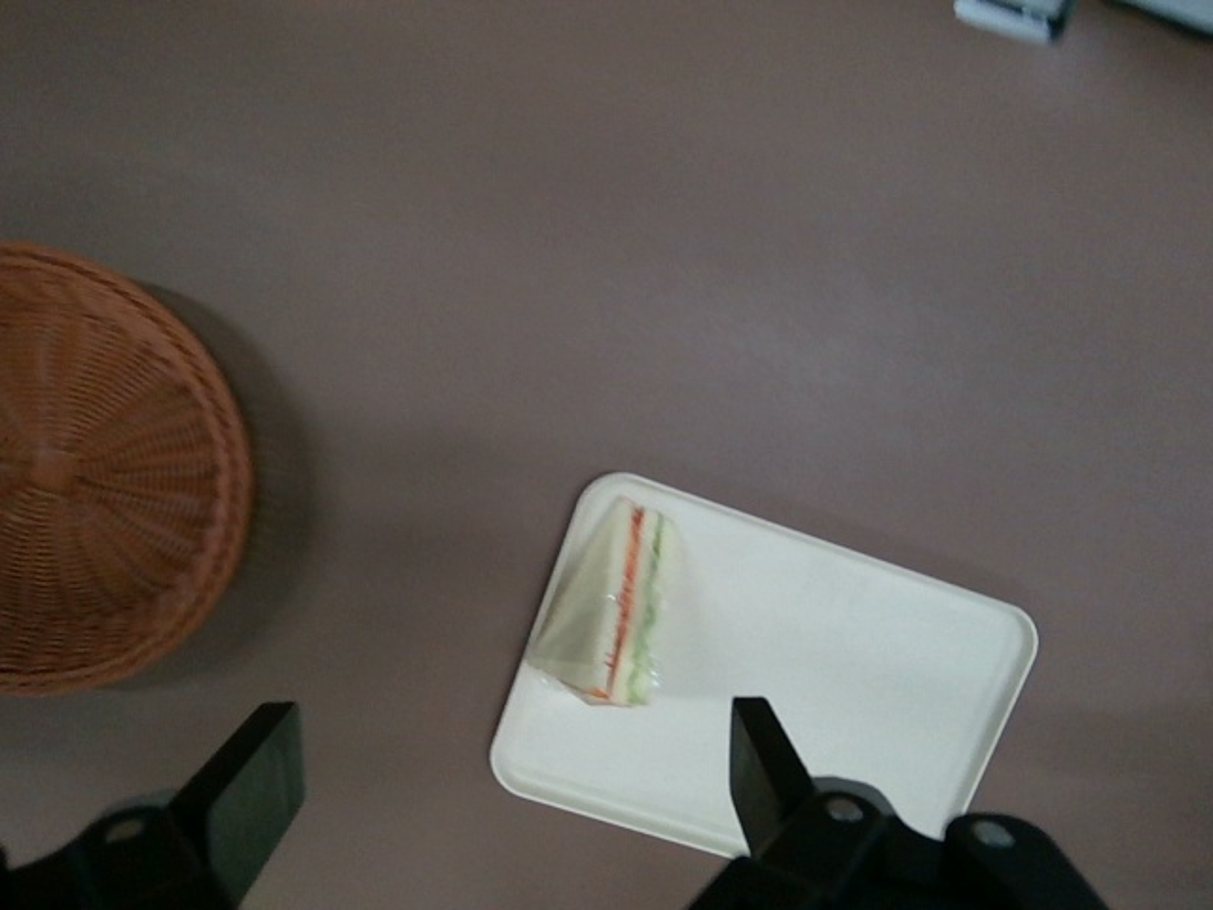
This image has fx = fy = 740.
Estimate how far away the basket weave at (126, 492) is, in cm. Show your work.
True size ≈ 26.2 cm
Opposite edges: (126, 279), (126, 675)
Size in pixels = 675 − 279 = 396 px
Distance = focal length × true size ÷ size in pixels = 740 × 26.2 ÷ 396 = 49.0 cm
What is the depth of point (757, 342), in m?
0.54
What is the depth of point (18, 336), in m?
0.50
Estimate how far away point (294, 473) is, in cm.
53.2
